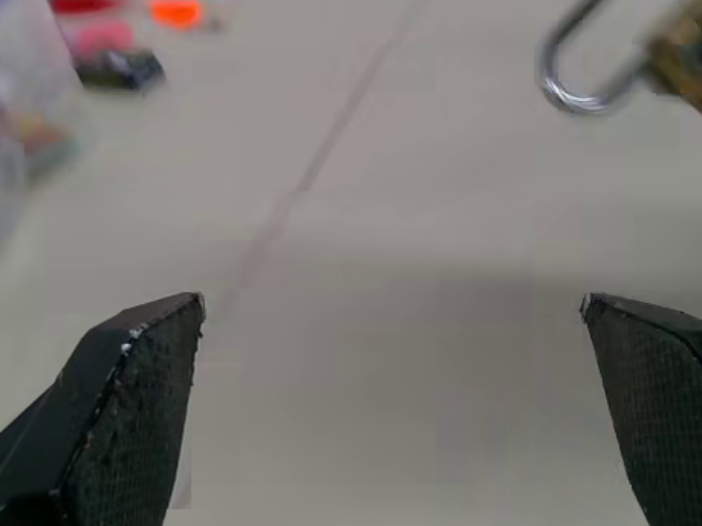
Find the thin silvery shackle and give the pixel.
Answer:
[565, 92]

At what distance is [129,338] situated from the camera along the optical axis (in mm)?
72

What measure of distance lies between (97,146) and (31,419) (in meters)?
0.274

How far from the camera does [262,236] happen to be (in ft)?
0.828

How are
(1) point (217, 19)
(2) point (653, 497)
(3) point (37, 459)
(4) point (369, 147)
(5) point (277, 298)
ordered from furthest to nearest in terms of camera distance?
1. (1) point (217, 19)
2. (4) point (369, 147)
3. (5) point (277, 298)
4. (2) point (653, 497)
5. (3) point (37, 459)

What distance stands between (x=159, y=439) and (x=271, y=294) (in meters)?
0.152

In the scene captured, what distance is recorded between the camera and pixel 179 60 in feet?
1.223

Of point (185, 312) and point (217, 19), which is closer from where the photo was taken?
point (185, 312)

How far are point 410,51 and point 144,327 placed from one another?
0.326 m

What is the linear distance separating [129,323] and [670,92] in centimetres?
10.3

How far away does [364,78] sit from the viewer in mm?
346

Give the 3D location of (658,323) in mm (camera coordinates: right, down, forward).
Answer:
(41, 8, 81)

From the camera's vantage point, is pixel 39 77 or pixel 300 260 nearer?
pixel 300 260

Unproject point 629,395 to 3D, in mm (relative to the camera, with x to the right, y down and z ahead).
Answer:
(40, 19, 88)

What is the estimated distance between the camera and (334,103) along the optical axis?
328 mm

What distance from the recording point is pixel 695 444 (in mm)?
71

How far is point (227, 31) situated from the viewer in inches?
15.94

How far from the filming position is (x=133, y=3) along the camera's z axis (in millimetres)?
442
